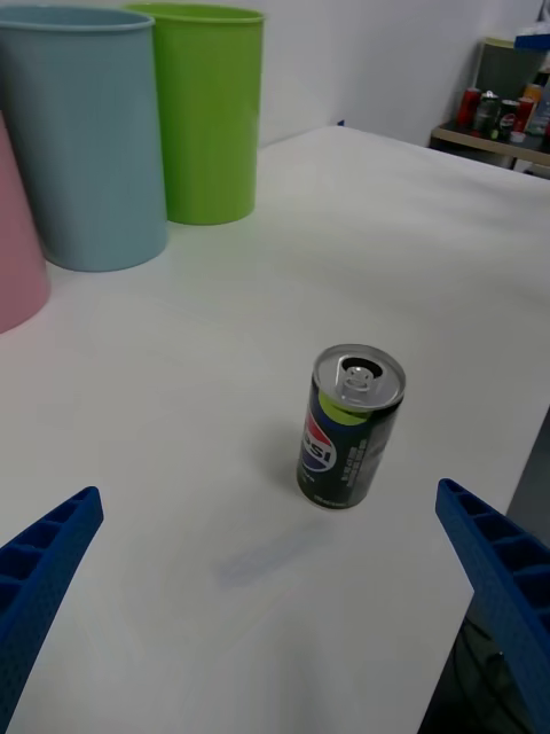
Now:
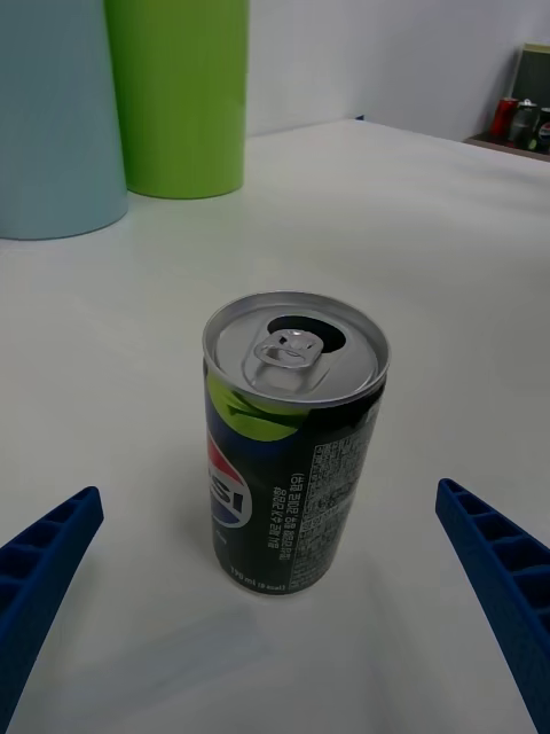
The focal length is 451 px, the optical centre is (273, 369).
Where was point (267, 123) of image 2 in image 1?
[263, 137]
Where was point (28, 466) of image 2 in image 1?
[170, 446]
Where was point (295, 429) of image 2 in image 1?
[365, 420]
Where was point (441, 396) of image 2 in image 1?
[425, 384]
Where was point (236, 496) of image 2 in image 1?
[326, 453]
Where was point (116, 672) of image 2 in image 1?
[262, 552]
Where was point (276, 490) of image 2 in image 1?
[352, 448]
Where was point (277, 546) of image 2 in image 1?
[347, 479]
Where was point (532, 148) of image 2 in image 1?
[494, 138]
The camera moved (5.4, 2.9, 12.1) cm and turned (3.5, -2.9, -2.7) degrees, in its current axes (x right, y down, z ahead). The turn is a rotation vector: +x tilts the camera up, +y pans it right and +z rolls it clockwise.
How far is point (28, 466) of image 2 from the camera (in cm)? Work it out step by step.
In image 1: (170, 446)
Lens distortion: small
With the camera's turn undone = (170, 446) rotated by (-3.5, 2.9, 2.7) degrees = (189, 469)
Parallax in x = 189 - 28 = 161 px
Pixels from centre = 189 - 273 = -84 px
Depth = (focal length * move right - pixels from centre * move ahead) / parallax = (451 * 5.4 - (-84) * 12.1) / 161 = (2435.4 - (-1016.4)) / 161 = 3451.8 / 161 = 21.4 cm
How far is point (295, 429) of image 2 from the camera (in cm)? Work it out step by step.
In image 1: (365, 420)
Lens distortion: small
With the camera's turn undone = (365, 420) rotated by (-3.5, 2.9, 2.7) degrees = (387, 454)
Parallax in x = 387 - 295 = 92 px
Pixels from centre = 387 - 273 = 114 px
Depth = (focal length * move right - pixels from centre * move ahead) / parallax = (451 * 5.4 - 114 * 12.1) / 92 = (2435.4 - 1379.4) / 92 = 1056 / 92 = 11.5 cm
